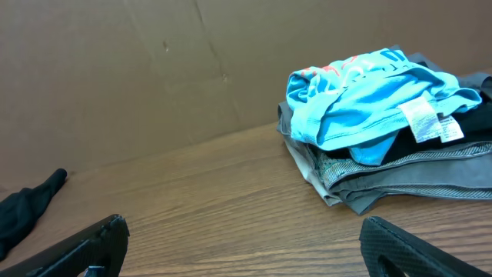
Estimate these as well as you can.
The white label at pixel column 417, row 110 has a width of 29 mm.
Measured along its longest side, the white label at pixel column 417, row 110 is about 46 mm.
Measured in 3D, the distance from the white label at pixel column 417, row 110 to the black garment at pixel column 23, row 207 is 787 mm.
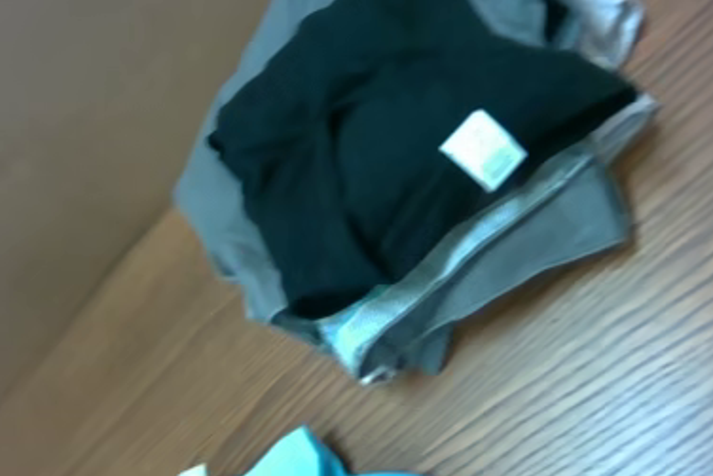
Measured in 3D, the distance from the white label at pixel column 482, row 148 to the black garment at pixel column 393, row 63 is 96 mm.
